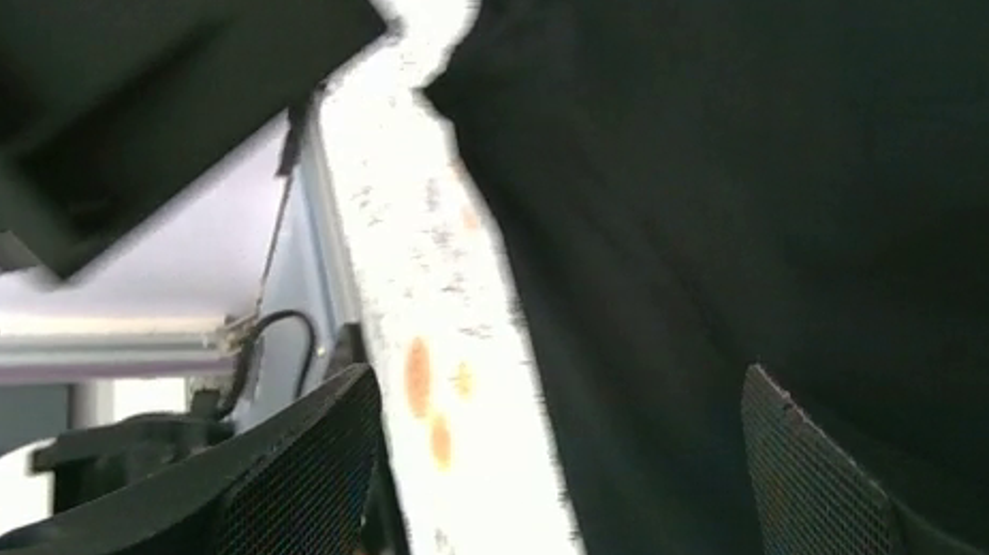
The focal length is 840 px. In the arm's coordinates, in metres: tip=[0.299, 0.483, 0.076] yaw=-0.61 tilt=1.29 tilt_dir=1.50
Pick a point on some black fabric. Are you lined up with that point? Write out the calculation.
Black fabric: pixel (853, 86)
Going straight down, the gripper lands at: (809, 380)
Error right in the image ≈ 0.016 m
Error up in the image ≈ 0.060 m
Image right, in the arm's axes = (cos(yaw), sin(yaw)) = (cos(-0.61), sin(-0.61)) = (0.820, -0.573)
Image up, in the arm's axes = (-sin(yaw), cos(yaw)) = (0.573, 0.820)
Move = error right * image right + error up * image up = 0.016 * (0.820, -0.573) + 0.060 * (0.573, 0.820) = (0.047, 0.040) m
Target = tip + move = (0.299, 0.483) + (0.047, 0.040) = (0.346, 0.523) m
Distance to move = sqrt(0.047^2 + 0.040^2) = 0.062 m
Lined up (within 0.02 m)? 0.062 >= 0.02, so no
